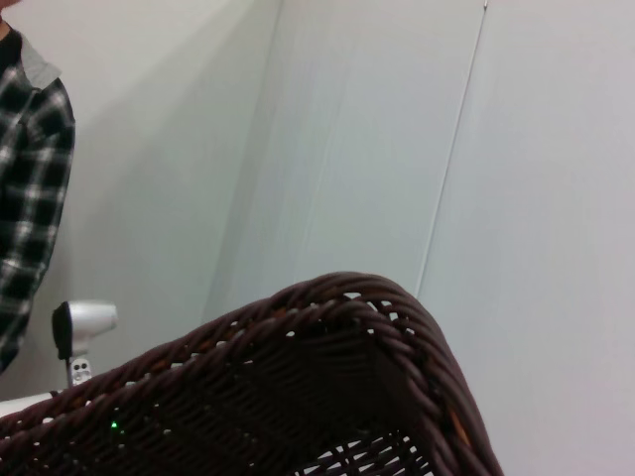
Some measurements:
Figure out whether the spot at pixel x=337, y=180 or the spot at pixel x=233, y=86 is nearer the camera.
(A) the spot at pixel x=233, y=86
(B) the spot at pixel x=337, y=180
(B)
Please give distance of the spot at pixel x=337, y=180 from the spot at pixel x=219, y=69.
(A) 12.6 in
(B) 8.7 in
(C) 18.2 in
(C)
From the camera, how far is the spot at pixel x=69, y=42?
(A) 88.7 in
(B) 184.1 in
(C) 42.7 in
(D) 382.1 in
(C)
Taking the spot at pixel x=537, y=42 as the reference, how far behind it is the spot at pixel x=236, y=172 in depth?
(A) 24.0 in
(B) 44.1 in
(A)
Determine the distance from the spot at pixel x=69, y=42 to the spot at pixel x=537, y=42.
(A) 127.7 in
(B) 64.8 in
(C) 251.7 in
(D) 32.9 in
(D)
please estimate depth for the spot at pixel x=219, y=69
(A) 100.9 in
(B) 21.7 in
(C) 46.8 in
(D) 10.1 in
(C)
